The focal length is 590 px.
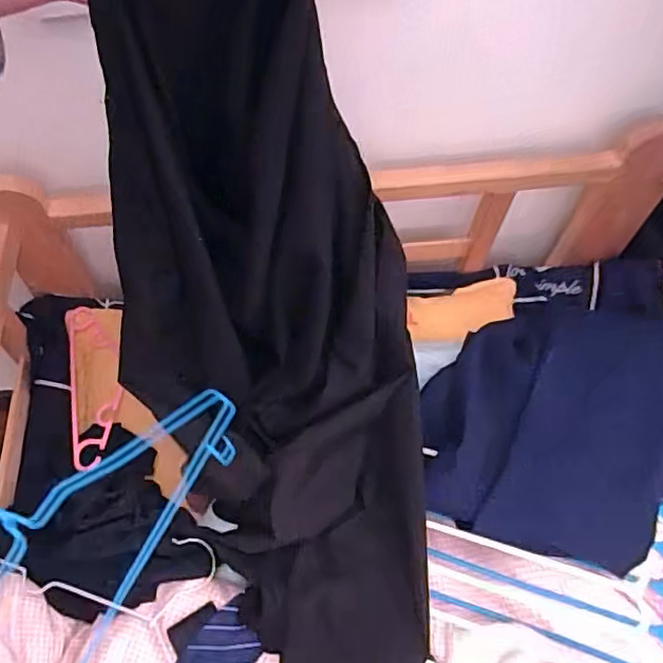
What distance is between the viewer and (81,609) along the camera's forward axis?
2.039ft

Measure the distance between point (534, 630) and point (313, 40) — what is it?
0.586 meters

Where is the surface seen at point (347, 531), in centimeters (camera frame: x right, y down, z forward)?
(1.0, 20.0, 62.1)

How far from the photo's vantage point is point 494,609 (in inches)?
25.84

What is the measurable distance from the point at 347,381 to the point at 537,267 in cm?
51.9

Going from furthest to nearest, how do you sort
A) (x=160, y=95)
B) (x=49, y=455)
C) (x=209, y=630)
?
(x=49, y=455) → (x=209, y=630) → (x=160, y=95)

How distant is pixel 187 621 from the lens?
61.4 cm

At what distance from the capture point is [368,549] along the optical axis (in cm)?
62.0

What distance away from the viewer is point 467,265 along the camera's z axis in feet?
3.286

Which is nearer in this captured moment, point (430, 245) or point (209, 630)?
point (209, 630)

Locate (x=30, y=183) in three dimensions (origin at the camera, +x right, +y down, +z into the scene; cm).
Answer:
(-37.7, -18.6, 67.8)

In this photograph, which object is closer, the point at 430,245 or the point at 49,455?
the point at 49,455

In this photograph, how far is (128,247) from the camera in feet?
1.598

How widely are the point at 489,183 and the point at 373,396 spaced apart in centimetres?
36.2

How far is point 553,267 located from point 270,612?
69.7 centimetres

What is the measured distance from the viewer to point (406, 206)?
0.829m

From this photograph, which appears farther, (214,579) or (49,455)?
(49,455)

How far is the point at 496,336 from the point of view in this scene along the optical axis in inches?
30.05

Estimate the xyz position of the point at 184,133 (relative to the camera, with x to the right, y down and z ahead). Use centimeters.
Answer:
(-10.9, -14.4, 40.9)

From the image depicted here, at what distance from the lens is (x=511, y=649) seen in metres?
0.604

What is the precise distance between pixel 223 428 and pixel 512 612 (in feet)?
1.145

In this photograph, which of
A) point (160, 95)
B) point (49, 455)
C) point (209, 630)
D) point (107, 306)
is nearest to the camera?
point (160, 95)

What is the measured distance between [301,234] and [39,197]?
0.393 meters
